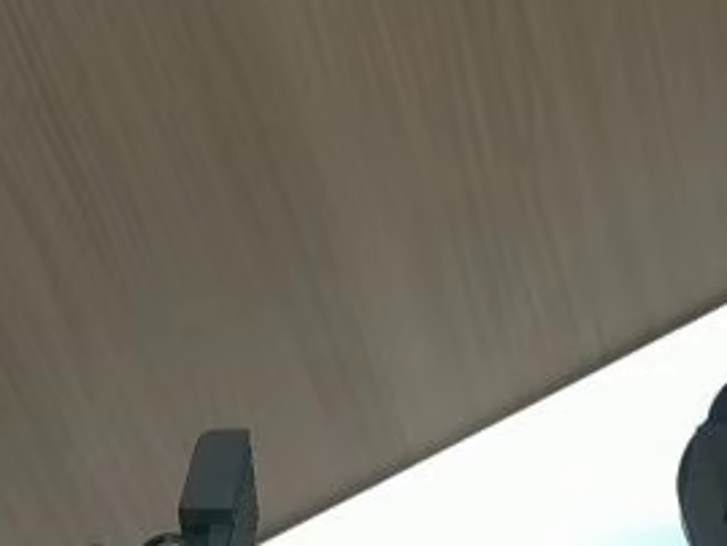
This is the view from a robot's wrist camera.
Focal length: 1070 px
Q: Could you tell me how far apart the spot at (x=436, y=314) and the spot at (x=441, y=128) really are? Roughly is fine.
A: 8 centimetres
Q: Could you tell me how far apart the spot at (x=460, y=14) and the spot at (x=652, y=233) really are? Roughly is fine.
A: 15 centimetres
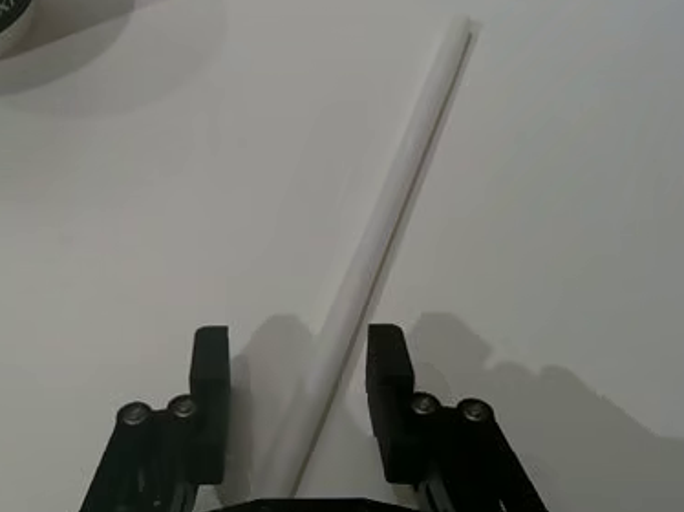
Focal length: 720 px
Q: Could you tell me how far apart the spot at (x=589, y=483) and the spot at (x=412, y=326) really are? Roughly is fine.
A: 5 centimetres
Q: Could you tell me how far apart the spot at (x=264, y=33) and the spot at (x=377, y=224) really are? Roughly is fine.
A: 9 centimetres
